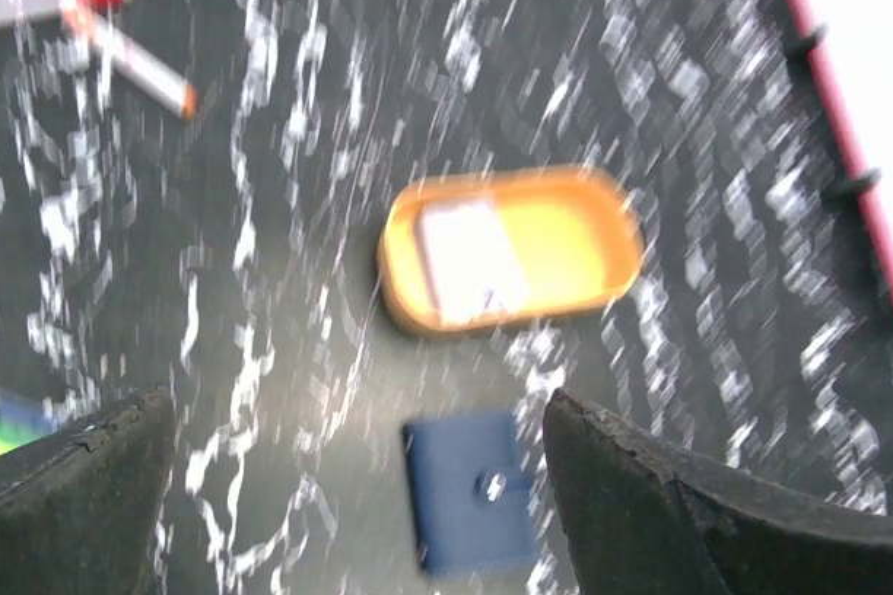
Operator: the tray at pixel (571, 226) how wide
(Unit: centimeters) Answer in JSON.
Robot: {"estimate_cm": 11.3}
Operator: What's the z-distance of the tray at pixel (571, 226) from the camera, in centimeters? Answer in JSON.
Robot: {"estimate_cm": 50.5}
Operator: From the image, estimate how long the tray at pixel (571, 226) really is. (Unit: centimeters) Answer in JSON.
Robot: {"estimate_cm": 19.9}
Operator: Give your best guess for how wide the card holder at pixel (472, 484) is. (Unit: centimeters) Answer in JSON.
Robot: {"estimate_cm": 8.1}
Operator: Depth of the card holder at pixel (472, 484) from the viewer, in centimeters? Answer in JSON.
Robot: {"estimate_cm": 42.2}
